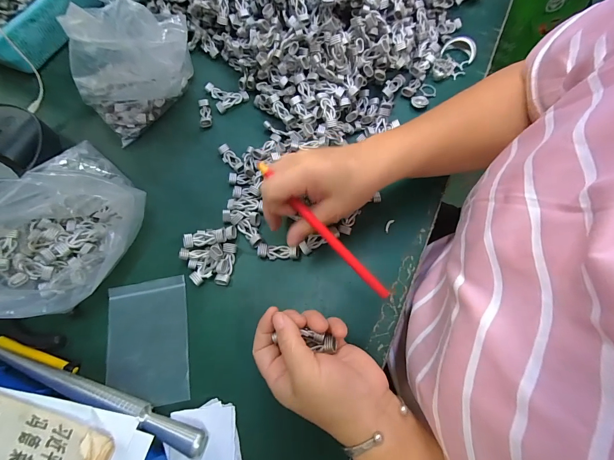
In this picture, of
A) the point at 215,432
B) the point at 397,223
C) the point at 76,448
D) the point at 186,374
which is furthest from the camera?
the point at 397,223

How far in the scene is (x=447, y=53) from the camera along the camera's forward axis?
0.43 meters

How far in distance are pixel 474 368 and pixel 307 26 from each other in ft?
1.33

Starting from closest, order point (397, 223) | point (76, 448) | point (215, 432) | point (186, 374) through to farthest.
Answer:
1. point (76, 448)
2. point (215, 432)
3. point (186, 374)
4. point (397, 223)

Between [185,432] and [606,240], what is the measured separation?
31.8 cm

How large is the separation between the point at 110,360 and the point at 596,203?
398 mm

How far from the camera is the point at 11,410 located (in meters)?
0.20

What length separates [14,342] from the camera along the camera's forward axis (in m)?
0.30

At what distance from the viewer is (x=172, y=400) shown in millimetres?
282

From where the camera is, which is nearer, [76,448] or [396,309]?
[76,448]

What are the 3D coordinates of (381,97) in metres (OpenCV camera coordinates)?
(0.102, -0.183, 0.416)

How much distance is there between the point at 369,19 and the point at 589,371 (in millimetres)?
390

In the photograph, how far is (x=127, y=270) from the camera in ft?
1.08

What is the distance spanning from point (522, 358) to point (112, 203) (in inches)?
13.97

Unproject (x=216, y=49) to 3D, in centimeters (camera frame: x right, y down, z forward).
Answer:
(-13.3, -26.7, 44.7)

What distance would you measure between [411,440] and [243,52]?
0.47m

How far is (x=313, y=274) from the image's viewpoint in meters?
0.33

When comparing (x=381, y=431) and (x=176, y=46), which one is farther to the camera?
(x=176, y=46)

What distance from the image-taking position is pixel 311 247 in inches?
13.01

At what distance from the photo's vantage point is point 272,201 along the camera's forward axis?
264 mm

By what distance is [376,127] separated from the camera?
0.39m

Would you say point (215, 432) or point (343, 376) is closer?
point (343, 376)

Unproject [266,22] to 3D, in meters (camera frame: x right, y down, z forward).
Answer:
(-0.051, -0.259, 0.377)
